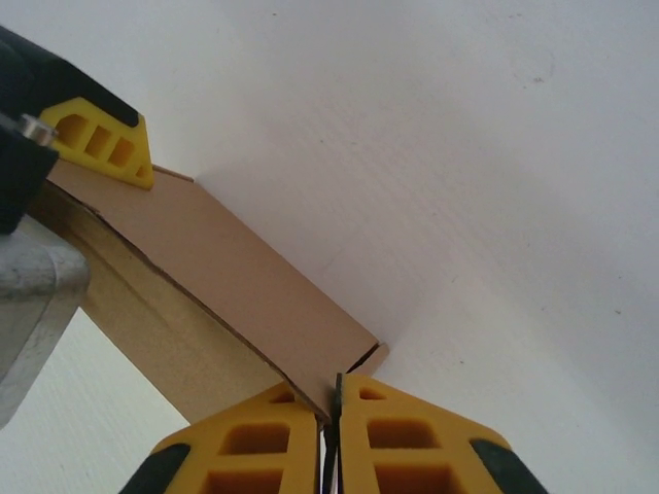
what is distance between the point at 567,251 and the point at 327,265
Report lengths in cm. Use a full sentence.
The distance of the point at 567,251 from the point at 327,265 is about 11.8 cm.
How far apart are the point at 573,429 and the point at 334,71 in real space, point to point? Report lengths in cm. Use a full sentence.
Between the point at 573,429 and the point at 334,71, the distance is 21.9 cm.
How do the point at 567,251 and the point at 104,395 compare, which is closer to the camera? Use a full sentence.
The point at 567,251 and the point at 104,395 differ in depth, and the closer of them is the point at 567,251.
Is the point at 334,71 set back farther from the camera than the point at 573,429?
yep
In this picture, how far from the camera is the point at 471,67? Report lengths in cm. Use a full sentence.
From where the picture was taken, the point at 471,67 is about 21.3 cm away.
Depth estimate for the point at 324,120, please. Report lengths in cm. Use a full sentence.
Along the camera's viewing axis, the point at 324,120 is 22.8 cm out.
